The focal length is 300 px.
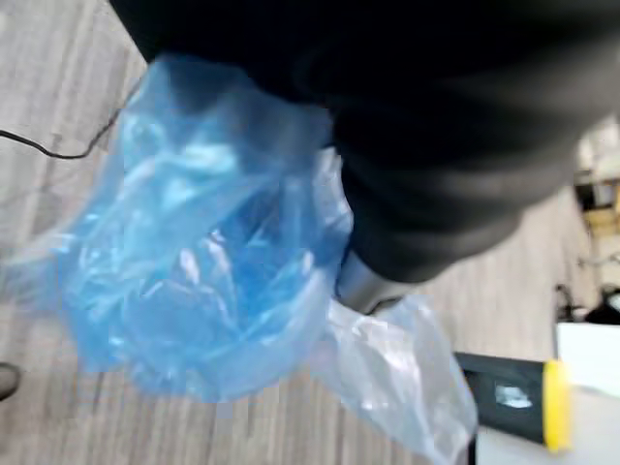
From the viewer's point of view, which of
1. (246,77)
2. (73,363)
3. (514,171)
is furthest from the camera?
(73,363)

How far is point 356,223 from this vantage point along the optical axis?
0.077m

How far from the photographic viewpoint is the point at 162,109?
84mm

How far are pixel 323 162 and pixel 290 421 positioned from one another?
2.692 feet

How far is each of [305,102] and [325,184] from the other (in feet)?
0.092

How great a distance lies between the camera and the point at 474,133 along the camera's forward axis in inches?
1.73

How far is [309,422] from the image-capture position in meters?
0.814

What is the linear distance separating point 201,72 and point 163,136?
0.068ft

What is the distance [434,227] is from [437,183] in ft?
0.036

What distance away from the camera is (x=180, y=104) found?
8.3 centimetres

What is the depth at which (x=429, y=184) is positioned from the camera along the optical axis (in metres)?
0.053

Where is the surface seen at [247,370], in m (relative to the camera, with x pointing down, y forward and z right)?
(0.041, 0.104, -0.024)

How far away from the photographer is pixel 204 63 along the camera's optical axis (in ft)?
0.270

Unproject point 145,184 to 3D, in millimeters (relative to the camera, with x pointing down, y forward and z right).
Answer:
(-20, 93, -52)

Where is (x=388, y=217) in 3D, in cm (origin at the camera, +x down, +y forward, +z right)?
(-0.7, 6.2, 1.5)

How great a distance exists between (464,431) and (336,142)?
15.8 cm

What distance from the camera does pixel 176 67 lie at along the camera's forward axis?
0.083 m

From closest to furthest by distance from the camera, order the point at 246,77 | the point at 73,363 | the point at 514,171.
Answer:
the point at 514,171 → the point at 246,77 → the point at 73,363

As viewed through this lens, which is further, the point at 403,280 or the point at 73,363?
the point at 73,363

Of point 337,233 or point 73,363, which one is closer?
point 337,233

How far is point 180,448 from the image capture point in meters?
0.589
